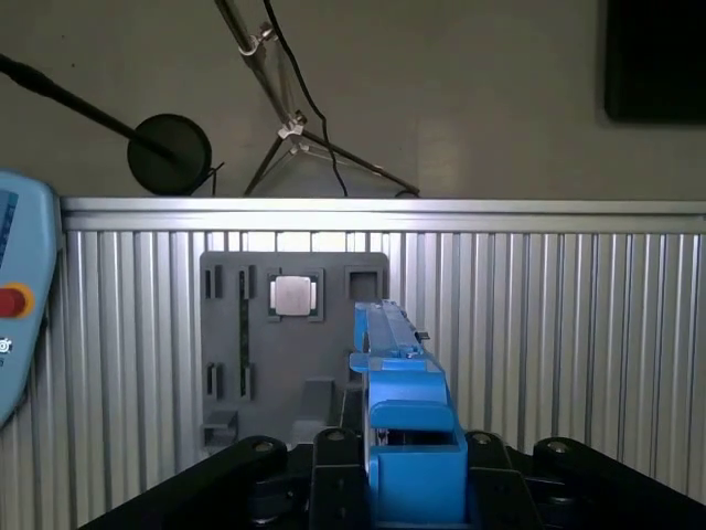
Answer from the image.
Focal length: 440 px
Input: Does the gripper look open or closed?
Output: The gripper looks closed.
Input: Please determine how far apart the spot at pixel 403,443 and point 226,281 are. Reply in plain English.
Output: Estimated: 396 mm.
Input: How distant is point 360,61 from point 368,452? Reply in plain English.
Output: About 1338 mm.
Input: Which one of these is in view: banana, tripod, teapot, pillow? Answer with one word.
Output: Tripod
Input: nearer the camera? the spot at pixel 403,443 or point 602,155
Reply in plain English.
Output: The spot at pixel 403,443, by the look of it.
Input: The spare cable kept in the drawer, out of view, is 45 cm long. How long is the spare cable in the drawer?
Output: 45 cm
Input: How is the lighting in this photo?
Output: Fairly dim, with some bright reflections
